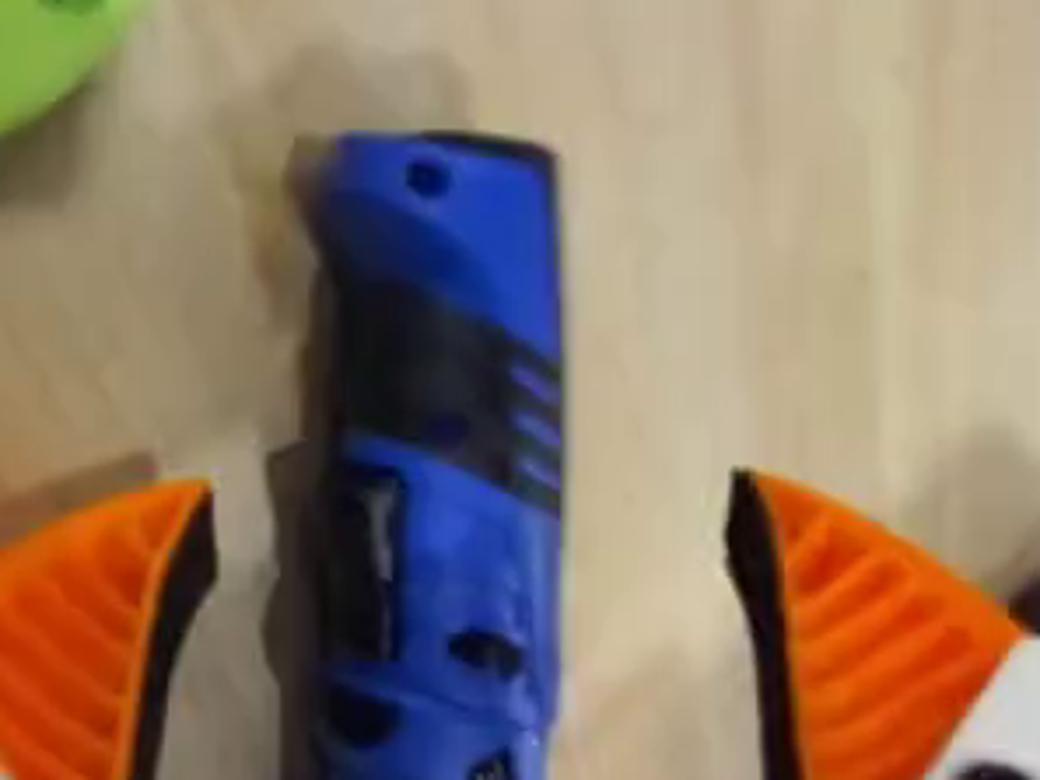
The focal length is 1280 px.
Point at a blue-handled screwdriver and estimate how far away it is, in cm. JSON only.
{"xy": [421, 557], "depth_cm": 21.7}
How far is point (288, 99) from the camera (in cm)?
21.4
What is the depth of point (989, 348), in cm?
40.5
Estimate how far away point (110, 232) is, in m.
0.20
